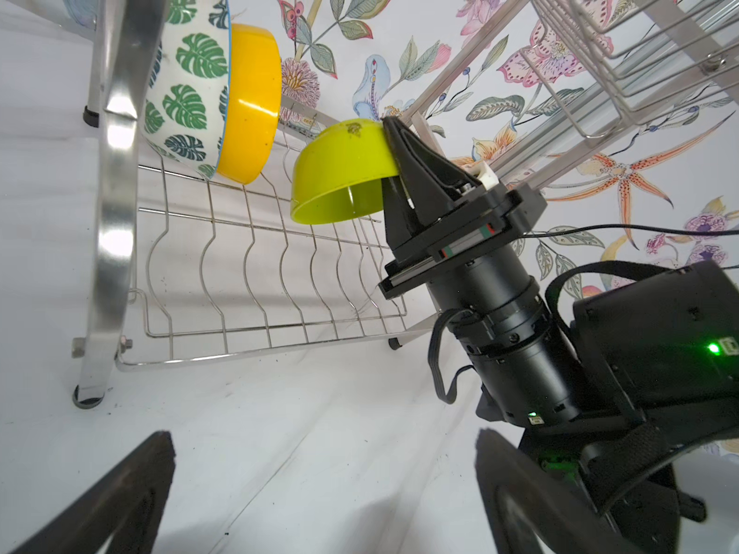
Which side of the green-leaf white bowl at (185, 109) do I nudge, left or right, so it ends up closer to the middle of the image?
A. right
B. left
B
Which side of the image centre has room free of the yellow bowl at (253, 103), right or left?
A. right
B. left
A
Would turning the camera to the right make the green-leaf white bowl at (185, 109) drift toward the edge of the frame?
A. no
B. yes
B
